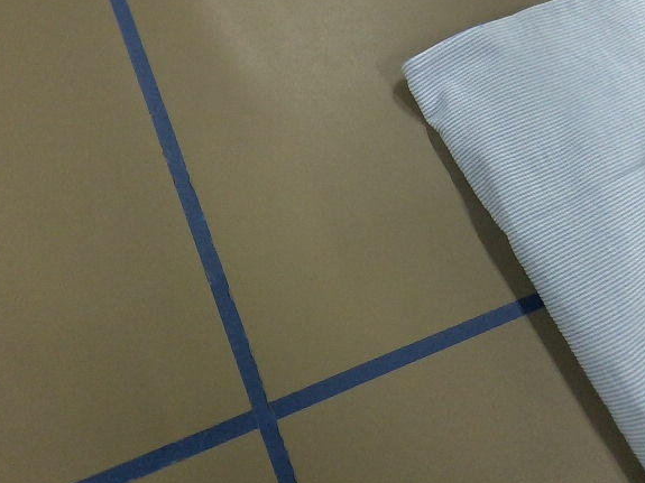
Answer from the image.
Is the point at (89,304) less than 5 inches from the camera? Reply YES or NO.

NO

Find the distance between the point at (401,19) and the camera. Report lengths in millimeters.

In this image, the depth of the point at (401,19) is roughly 371 millimeters.

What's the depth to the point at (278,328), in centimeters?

The camera sees the point at (278,328) at a depth of 28.9 centimeters.

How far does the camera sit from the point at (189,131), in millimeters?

The depth of the point at (189,131) is 316 millimeters.

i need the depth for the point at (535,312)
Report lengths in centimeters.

The depth of the point at (535,312) is 32.1 centimeters.

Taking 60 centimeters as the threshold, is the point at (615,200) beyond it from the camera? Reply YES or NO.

NO

